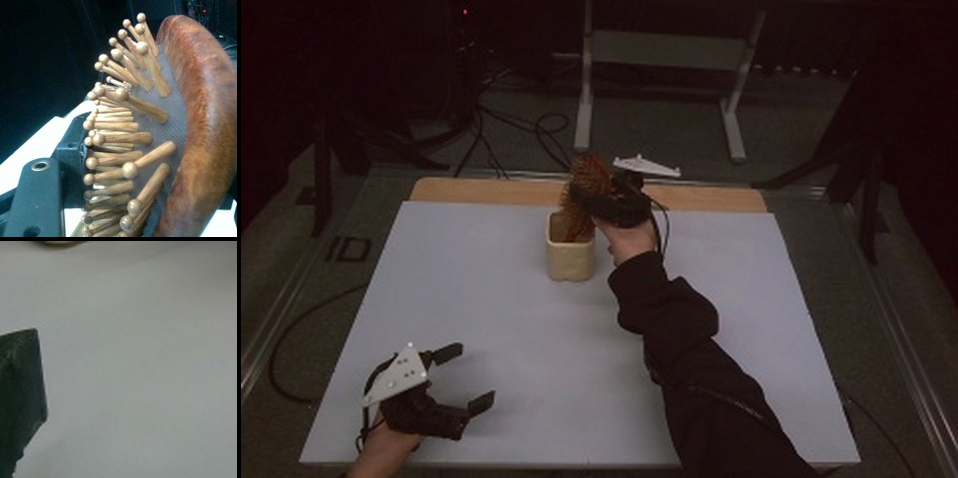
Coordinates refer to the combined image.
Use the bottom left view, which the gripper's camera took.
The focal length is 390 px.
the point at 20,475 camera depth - 6.6 in
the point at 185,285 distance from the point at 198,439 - 5.1 in
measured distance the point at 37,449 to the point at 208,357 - 3.9 in
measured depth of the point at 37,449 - 6.9 in
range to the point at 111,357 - 8.5 in
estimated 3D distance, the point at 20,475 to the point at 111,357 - 3.0 in
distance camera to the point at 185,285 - 10.7 in
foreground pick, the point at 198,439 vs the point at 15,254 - the point at 198,439
